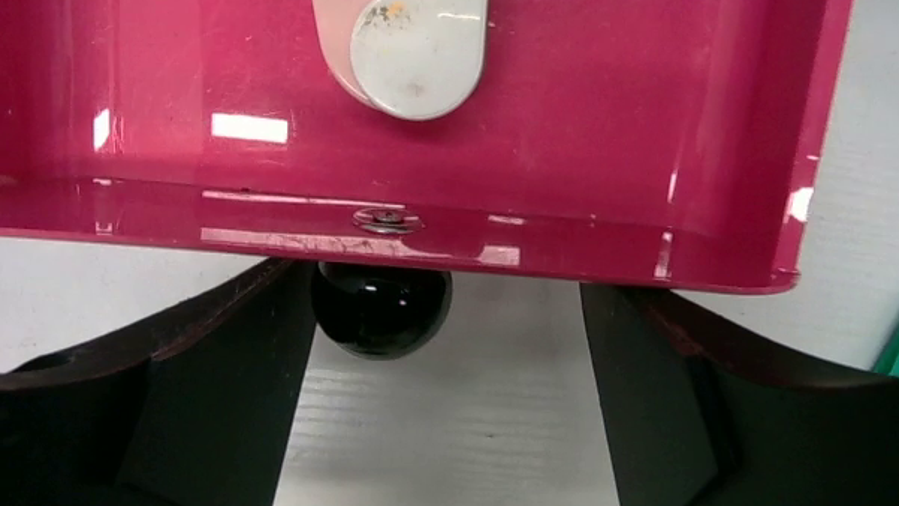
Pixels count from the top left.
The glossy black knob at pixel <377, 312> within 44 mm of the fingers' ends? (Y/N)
Y.
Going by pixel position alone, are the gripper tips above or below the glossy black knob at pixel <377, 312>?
Above.
